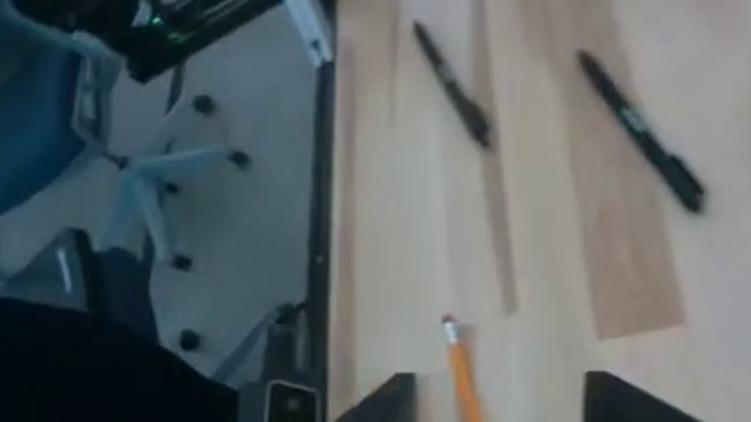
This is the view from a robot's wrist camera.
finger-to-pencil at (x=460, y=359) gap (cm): 24.6
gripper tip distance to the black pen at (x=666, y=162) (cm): 26.0
